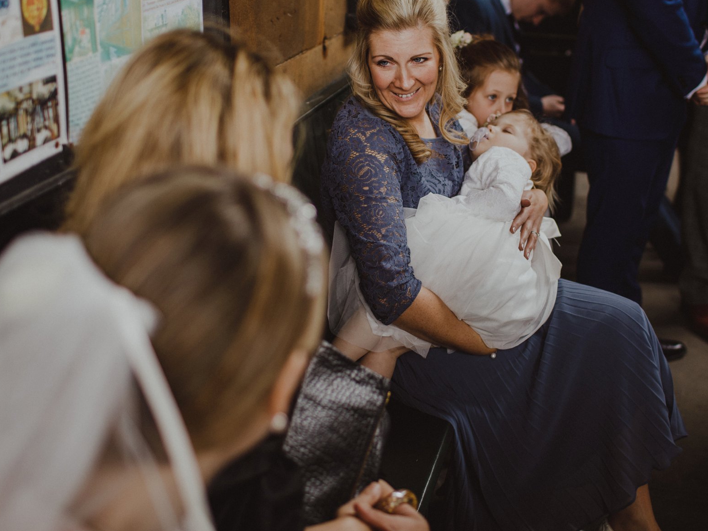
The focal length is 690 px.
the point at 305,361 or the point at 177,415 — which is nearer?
the point at 177,415

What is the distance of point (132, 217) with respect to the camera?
76cm

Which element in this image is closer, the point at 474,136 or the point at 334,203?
the point at 334,203

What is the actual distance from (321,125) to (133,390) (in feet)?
6.26

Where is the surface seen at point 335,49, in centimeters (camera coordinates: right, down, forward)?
(-8, -94, 299)

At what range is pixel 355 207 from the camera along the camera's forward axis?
6.05ft

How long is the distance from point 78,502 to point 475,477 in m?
1.50

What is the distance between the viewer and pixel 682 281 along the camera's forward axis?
3.64 meters

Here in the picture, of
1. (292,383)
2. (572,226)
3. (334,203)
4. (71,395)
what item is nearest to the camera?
(71,395)

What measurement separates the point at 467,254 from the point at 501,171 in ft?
1.15

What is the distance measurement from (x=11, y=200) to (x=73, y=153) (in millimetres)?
219

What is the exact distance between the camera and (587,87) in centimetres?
319

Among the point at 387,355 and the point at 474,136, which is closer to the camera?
the point at 387,355

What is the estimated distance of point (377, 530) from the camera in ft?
4.56

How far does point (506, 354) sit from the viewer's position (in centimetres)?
206

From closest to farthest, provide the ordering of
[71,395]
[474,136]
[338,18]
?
1. [71,395]
2. [474,136]
3. [338,18]

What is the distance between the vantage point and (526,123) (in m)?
2.48

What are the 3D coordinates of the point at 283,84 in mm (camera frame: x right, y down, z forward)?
(-127, -328, 1235)

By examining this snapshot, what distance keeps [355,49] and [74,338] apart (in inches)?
66.1

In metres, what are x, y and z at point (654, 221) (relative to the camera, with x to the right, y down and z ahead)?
(1.51, -0.22, 3.52)

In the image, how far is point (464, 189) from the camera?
7.27ft

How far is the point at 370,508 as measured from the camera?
1385 mm

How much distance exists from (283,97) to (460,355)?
1.08m
